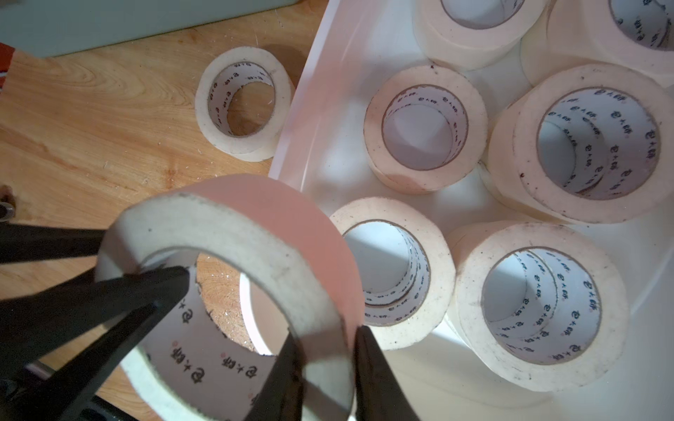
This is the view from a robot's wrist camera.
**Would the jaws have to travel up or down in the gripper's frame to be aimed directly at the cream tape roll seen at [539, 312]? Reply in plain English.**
To aim directly at the cream tape roll seen at [539, 312], the end effector must shift, in its own frame, down.

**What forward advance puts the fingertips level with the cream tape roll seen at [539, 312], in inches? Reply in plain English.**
Ignoring sideways offset, the cream tape roll seen at [539, 312] is ahead of the fingertips along the gripper's axis by 4 in.

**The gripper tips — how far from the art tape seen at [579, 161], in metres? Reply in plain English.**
Straight-line range from the fingertips to the art tape seen at [579, 161]: 0.30 m.

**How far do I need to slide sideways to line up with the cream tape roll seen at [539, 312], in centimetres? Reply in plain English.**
The lateral offset of the cream tape roll seen at [539, 312] from the gripper fingertips is 19 cm right.

